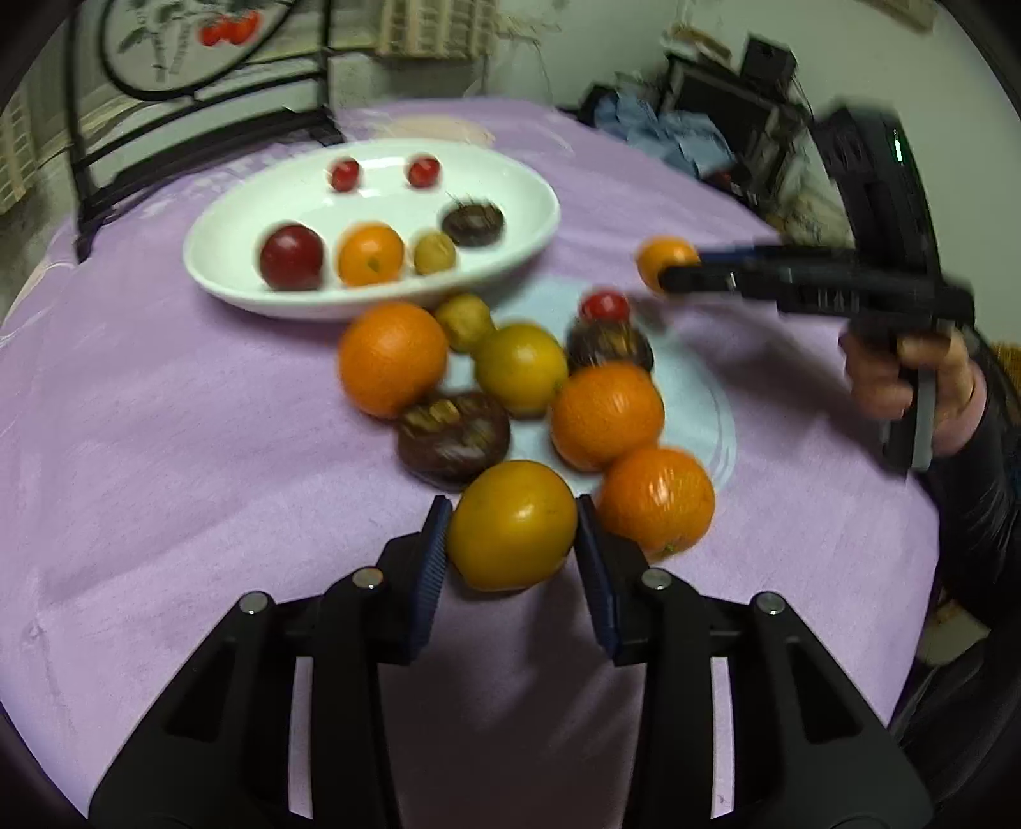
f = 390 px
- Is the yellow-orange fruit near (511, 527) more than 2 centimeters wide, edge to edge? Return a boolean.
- True
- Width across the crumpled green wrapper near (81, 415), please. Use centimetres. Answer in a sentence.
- I don't see a crumpled green wrapper.
